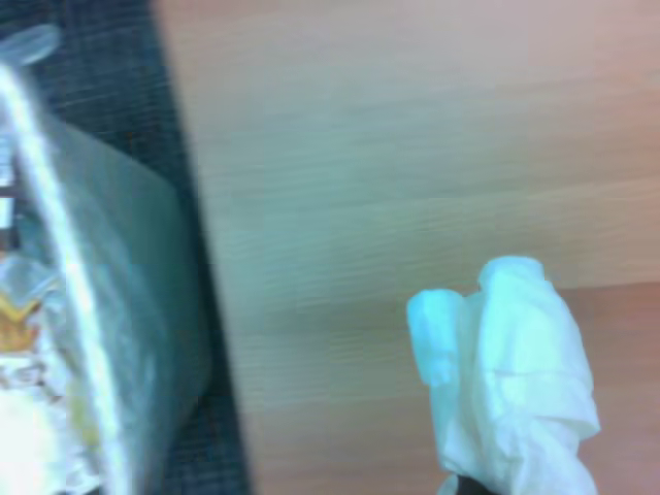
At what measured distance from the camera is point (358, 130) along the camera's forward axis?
0.777ft

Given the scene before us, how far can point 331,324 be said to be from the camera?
0.242 m

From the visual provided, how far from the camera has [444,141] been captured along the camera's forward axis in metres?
0.237

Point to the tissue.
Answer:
(509, 383)

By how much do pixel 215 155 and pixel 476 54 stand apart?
107 mm

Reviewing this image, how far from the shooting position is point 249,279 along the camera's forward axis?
0.786 feet

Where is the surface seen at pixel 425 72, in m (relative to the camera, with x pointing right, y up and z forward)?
(0.033, 0.068, 0.236)

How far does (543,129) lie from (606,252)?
0.176 feet

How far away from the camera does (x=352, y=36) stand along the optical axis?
0.235 m

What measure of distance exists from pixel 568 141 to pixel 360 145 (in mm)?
79

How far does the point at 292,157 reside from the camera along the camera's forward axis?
9.34 inches

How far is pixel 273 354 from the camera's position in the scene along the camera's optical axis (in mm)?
242

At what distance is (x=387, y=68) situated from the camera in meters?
0.236

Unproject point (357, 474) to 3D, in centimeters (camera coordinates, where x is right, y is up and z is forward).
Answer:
(0.7, -8.8, 24.5)

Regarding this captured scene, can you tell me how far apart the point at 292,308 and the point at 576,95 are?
135 mm
